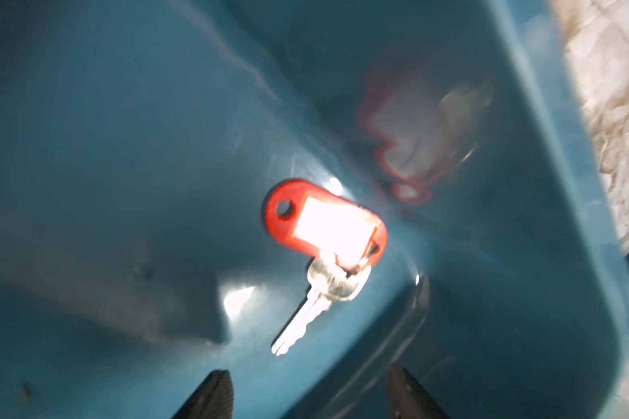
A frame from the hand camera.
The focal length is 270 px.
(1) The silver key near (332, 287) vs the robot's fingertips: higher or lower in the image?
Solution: higher
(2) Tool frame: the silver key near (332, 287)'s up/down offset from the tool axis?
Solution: 2.1 cm up
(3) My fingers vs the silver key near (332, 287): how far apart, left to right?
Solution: 0.8 cm to the right
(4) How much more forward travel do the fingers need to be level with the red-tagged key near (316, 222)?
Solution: 2.2 cm
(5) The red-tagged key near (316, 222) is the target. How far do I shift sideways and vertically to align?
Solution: 0.2 cm to the right, then 4.8 cm up
